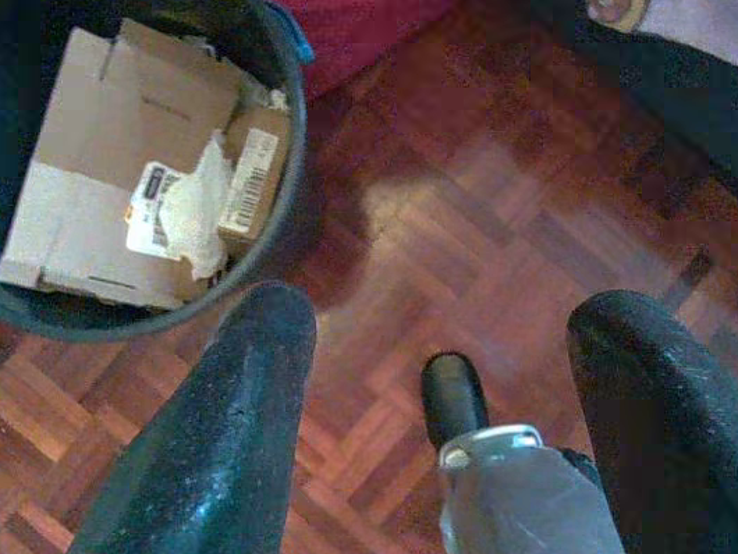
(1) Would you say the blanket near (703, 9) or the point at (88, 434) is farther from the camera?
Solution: point at (88, 434)
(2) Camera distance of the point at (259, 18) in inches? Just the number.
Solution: 16.4
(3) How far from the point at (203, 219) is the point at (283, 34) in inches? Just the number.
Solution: 7.5
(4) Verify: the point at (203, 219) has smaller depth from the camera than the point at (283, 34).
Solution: No.
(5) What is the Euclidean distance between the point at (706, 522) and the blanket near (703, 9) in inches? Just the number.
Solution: 17.7
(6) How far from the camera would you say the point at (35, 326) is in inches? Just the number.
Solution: 16.0
